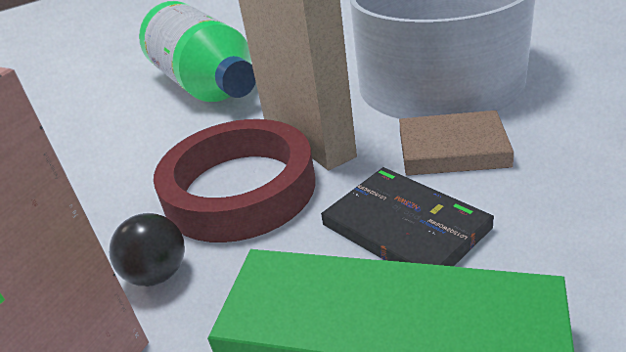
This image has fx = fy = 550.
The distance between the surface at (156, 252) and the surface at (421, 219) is 14 centimeters.
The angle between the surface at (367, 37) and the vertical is 1°.
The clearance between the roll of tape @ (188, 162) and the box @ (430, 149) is 6 centimeters.
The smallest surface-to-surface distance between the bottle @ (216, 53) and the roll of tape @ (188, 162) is 4 centimeters.
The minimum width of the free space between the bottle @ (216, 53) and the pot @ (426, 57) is 8 centimeters.
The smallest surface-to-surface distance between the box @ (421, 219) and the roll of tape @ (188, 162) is 2 centimeters.
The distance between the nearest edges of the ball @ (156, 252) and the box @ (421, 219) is 8 centimeters.
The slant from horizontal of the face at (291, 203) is 90°.
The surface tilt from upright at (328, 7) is 0°.
